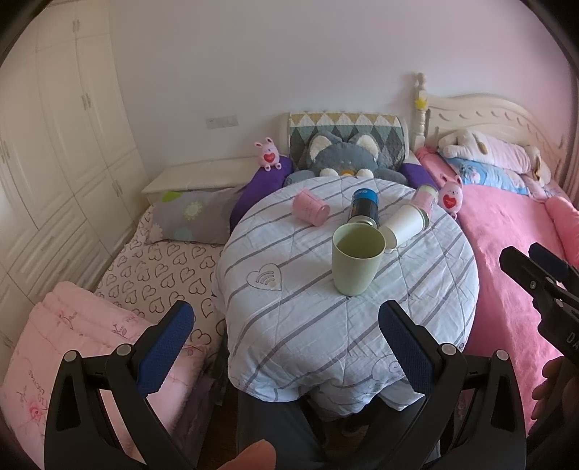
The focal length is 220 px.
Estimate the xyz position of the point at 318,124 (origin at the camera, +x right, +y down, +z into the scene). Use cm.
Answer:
(18.9, -64.2, 113.6)

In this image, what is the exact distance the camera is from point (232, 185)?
4.216ft

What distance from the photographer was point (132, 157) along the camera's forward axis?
1.611 m

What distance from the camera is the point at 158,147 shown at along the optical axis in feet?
5.333

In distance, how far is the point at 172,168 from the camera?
5.564 feet

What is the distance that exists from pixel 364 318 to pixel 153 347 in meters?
0.315

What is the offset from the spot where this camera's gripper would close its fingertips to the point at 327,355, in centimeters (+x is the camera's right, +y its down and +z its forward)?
(6.1, 13.5, 15.5)

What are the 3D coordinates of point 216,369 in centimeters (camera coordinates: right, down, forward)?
(-26.0, 49.7, 70.8)

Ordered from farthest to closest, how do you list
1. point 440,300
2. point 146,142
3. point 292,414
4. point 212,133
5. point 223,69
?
point 146,142
point 212,133
point 223,69
point 292,414
point 440,300

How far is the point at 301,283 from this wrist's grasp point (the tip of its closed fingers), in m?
0.259

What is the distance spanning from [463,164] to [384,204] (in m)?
0.861

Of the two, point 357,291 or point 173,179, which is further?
point 173,179

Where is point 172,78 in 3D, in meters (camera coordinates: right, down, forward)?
(-0.838, -1.193, 1.185)

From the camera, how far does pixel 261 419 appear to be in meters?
0.343

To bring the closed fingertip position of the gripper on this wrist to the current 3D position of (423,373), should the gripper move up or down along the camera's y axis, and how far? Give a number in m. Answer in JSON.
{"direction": "down", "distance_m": 0.018}

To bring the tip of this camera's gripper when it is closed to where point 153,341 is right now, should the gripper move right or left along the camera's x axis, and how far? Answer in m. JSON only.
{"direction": "left", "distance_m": 0.054}

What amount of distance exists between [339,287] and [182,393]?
1.815ft

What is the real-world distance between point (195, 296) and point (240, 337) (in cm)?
65.0

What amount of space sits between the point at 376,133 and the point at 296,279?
3.499 ft

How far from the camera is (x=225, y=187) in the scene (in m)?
1.300

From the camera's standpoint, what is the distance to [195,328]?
79.1 cm

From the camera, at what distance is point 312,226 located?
0.499m

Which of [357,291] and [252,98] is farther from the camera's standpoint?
[252,98]

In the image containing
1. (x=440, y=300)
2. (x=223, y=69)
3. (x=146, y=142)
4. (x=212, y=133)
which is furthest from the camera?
(x=146, y=142)

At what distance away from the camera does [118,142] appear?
4.640ft

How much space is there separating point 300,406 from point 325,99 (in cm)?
147.6

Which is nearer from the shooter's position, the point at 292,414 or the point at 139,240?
the point at 292,414
